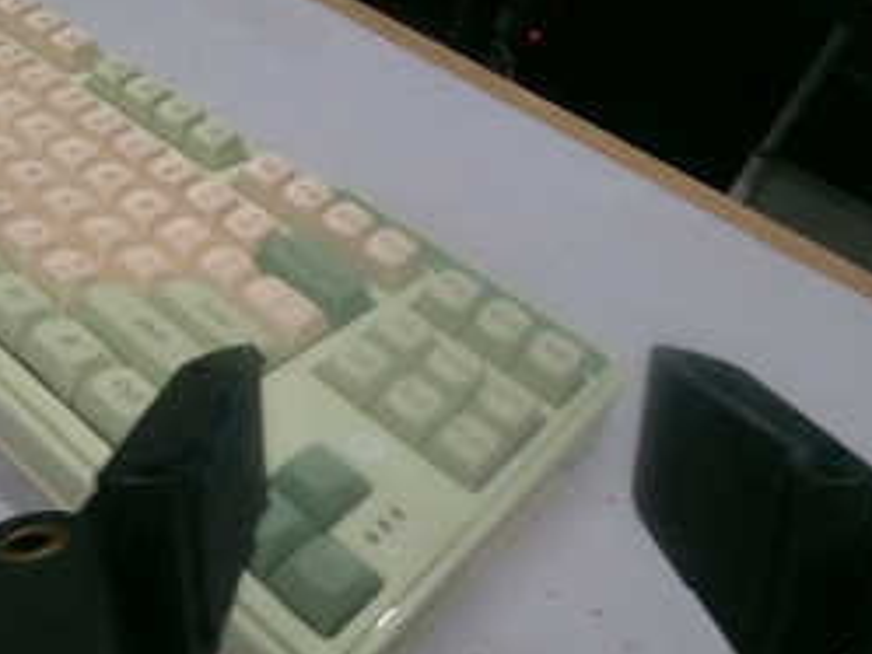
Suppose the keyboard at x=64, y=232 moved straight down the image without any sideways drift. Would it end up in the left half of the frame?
yes
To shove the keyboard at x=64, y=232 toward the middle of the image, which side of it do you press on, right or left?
left
